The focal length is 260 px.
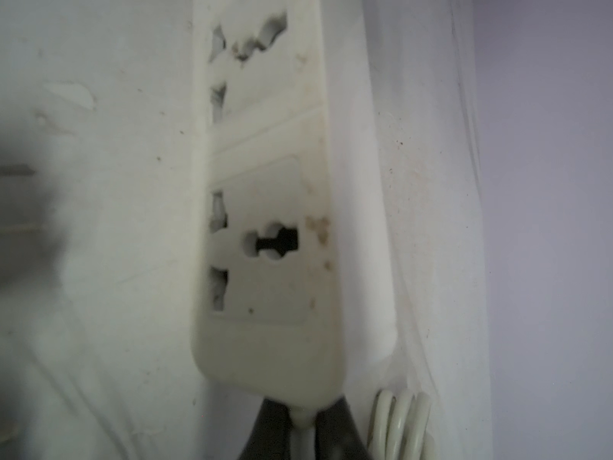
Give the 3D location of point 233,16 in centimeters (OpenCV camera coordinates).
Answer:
(-2.5, -6.8, 8.6)

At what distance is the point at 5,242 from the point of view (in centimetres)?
6.3

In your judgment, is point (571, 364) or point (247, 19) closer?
point (247, 19)

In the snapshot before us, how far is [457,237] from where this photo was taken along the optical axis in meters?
0.291

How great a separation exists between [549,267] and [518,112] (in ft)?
0.666

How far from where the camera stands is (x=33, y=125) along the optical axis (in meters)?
0.067

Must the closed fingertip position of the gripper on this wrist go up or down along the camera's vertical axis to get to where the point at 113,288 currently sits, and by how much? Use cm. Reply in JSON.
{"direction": "up", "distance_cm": 3.3}

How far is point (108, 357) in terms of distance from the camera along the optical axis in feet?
0.249

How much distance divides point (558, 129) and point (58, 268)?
496 millimetres

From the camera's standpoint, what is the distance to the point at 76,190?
7.2 centimetres

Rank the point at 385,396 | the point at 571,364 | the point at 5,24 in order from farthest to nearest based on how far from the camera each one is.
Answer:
the point at 571,364 → the point at 385,396 → the point at 5,24

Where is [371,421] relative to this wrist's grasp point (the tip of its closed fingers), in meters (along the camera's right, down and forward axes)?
(0.041, 0.061, 0.065)

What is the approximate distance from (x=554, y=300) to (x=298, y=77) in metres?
0.418

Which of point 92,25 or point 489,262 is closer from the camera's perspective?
point 92,25

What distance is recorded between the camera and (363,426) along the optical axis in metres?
0.156

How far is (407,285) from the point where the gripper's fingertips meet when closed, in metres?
0.133

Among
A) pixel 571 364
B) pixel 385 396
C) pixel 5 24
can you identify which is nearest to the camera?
pixel 5 24

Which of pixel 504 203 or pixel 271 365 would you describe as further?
pixel 504 203

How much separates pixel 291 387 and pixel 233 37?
102mm

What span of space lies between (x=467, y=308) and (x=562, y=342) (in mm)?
134

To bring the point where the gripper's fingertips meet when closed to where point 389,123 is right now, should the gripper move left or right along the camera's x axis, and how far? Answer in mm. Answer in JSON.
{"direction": "right", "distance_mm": 65}

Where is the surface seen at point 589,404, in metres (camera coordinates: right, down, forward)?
(0.318, 0.183, 0.298)

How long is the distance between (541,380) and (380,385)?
29.8 centimetres

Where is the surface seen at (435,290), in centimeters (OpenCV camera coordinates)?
(11.7, 5.1, 23.9)

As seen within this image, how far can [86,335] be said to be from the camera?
73 millimetres

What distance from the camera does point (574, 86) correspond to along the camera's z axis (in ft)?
1.090

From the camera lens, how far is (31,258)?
0.217 feet
